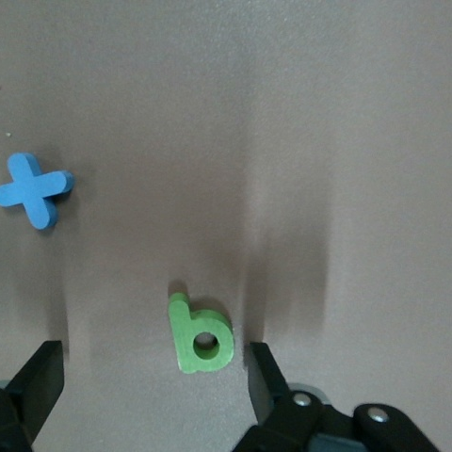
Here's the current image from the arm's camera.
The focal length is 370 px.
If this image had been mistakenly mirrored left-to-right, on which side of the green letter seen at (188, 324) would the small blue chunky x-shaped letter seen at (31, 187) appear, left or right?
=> right
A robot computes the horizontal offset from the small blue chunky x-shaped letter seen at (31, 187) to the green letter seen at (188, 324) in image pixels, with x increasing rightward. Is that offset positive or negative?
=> positive
